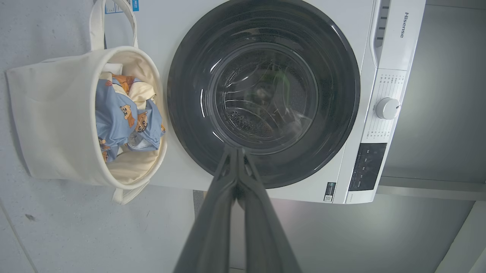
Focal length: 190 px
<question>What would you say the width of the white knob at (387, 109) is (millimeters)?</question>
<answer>I'd estimate 54 millimeters.</answer>
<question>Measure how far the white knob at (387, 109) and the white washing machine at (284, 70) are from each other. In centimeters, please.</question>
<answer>Just about 27.5 centimeters.</answer>
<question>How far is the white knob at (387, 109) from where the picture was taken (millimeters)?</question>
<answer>Depth: 454 millimeters.</answer>
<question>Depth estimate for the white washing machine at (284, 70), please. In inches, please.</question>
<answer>About 19.3 inches.</answer>
